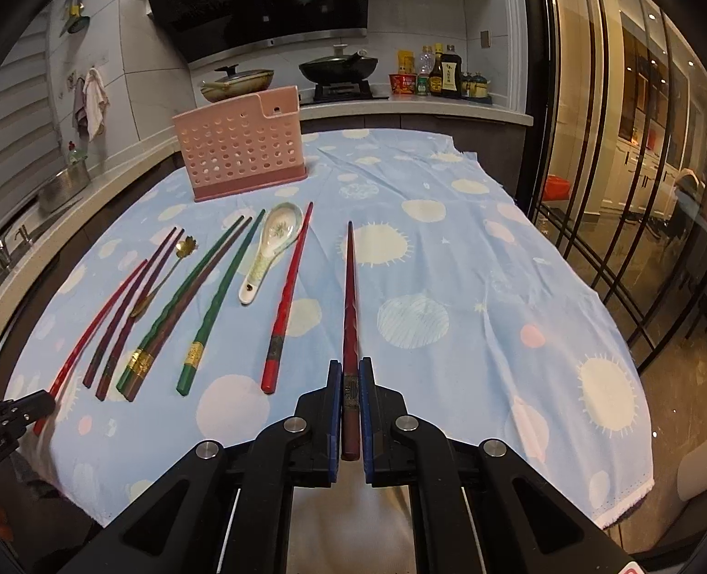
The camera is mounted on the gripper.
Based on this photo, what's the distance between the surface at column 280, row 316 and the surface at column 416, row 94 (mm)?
Estimated: 1316 mm.
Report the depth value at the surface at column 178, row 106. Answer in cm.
Estimated at 94.6 cm.
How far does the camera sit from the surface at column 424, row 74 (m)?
Its depth is about 1.042 m.
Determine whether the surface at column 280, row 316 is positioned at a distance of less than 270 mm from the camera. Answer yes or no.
Yes
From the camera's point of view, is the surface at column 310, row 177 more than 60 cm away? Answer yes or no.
No
